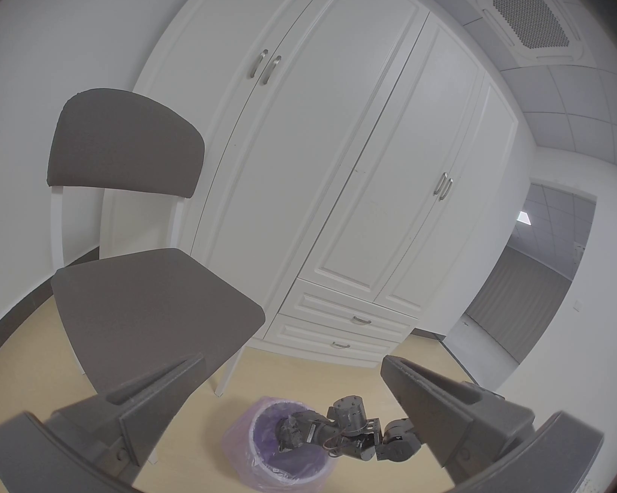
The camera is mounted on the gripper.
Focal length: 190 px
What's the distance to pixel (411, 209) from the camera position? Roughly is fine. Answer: 74 cm.
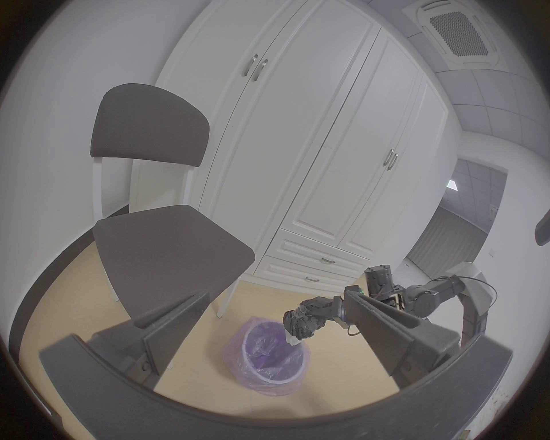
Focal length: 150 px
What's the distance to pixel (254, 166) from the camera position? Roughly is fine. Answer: 61 cm.
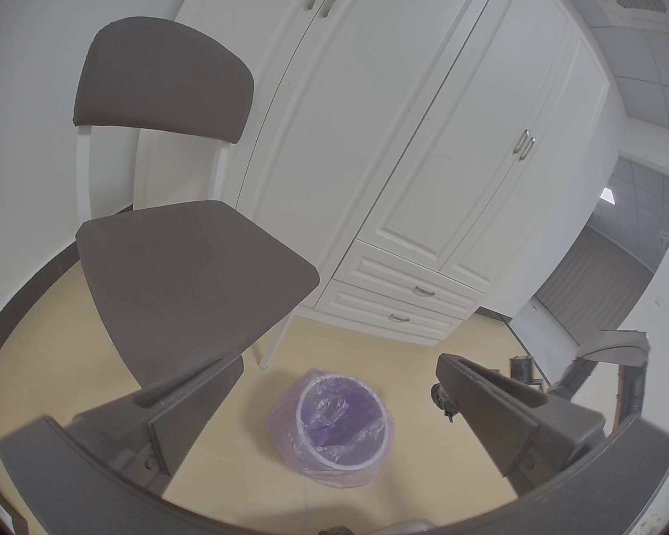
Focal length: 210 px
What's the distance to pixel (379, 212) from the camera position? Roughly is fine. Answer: 68 cm.
